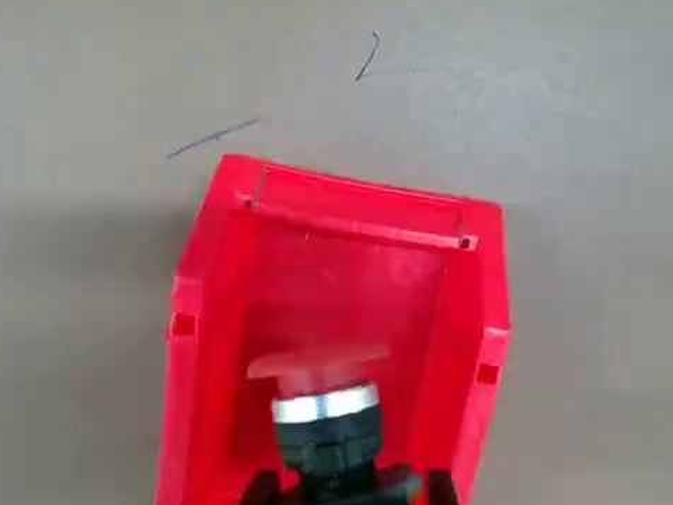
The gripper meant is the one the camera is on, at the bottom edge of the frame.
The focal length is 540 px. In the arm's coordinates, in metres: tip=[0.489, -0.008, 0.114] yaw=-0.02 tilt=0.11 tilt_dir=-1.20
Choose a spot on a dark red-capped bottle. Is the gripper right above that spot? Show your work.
Dark red-capped bottle: at (328, 410)
Spot straight below the gripper: (356, 491)
Gap right in the picture ≈ -0.006 m
Gap up in the picture ≈ 0.031 m
Picture right, in the arm's axes = (cos(yaw), sin(yaw)) = (cos(-0.02), sin(-0.02)) = (1.000, -0.020)
Picture up, in the arm's axes = (-sin(yaw), cos(yaw)) = (0.020, 1.000)
Move = gap right × picture right + gap up × picture up = -0.006 × (1.000, -0.020) + 0.031 × (0.020, 1.000) = (-0.005, 0.031) m
Goal = tip + move = (0.489, -0.008) + (-0.005, 0.031) = (0.484, 0.023) m
Length of the move = √((-0.005)² + 0.031²) = 0.031 m
Lined up (within 0.02 m)? 0.031 ≥ 0.02, so no
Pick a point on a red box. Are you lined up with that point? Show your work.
Red box: at (195, 369)
Spot straight below the gripper: (356, 491)
Gap right in the picture ≈ -0.055 m
Gap up in the picture ≈ 0.024 m
Picture right, in the arm's axes = (cos(yaw), sin(yaw)) = (cos(-0.02), sin(-0.02)) = (1.000, -0.020)
Picture up, in the arm's axes = (-sin(yaw), cos(yaw)) = (0.020, 1.000)
Move = gap right × picture right + gap up × picture up = -0.055 × (1.000, -0.020) + 0.024 × (0.020, 1.000) = (-0.055, 0.025) m
Goal = tip + move = (0.489, -0.008) + (-0.055, 0.025) = (0.434, 0.017) m
Length of the move = √((-0.055)² + 0.025²) = 0.060 m
Lined up (within 0.02 m)? 0.060 ≥ 0.02, so no
